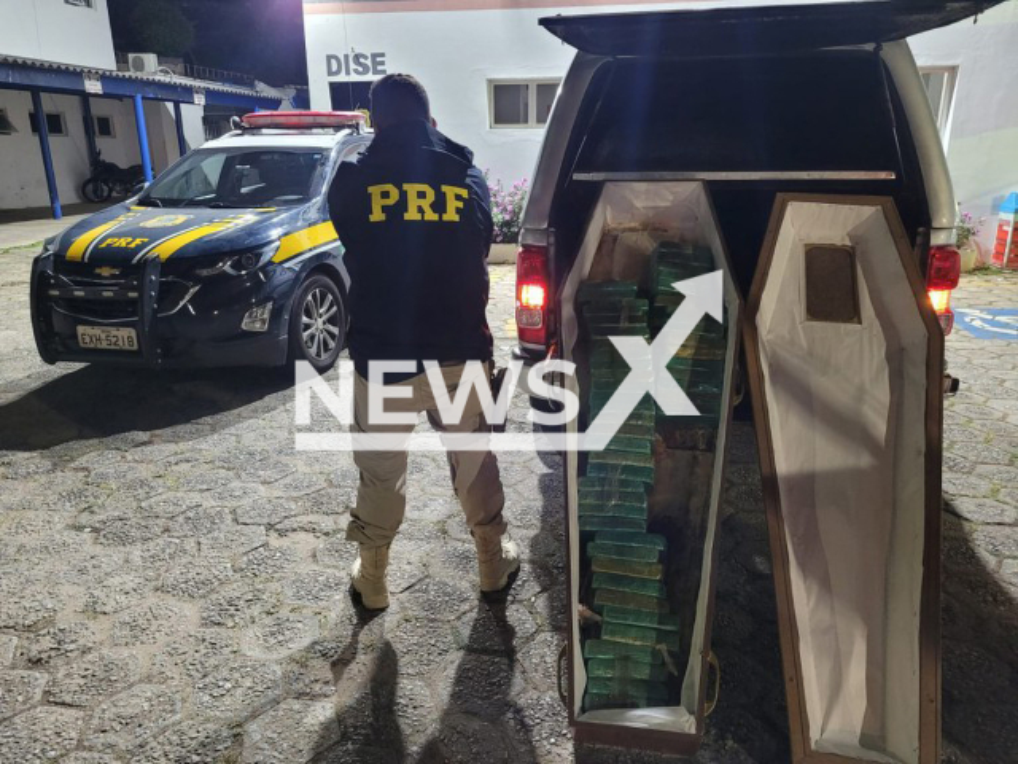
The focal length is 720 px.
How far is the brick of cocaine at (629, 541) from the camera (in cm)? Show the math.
Opposite edges: (594, 537), (666, 542)
Physical span ≈ 22.6 cm
Span in the image = sqrt((666 - 594)^2 + (542 - 537)^2) = 72 px
Depth = focal length * physical span / span in the image = 720 * 22.6 / 72 = 226.0 cm
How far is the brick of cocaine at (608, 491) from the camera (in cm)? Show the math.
Opposite edges: (578, 489), (647, 494)
Physical span ≈ 21.8 cm
Span in the image = sqrt((647 - 578)^2 + (494 - 489)^2) = 69 px
Depth = focal length * physical span / span in the image = 720 * 21.8 / 69 = 227.5 cm
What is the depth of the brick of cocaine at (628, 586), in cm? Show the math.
Opposite edges: (591, 580), (664, 589)
Physical span ≈ 22.6 cm
Span in the image = sqrt((664 - 591)^2 + (589 - 580)^2) = 74 px
Depth = focal length * physical span / span in the image = 720 * 22.6 / 74 = 219.9 cm
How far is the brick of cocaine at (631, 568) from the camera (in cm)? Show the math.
Opposite edges: (590, 563), (662, 571)
Physical span ≈ 22.4 cm
Span in the image = sqrt((662 - 590)^2 + (571 - 563)^2) = 72 px
Depth = focal length * physical span / span in the image = 720 * 22.4 / 72 = 224.0 cm
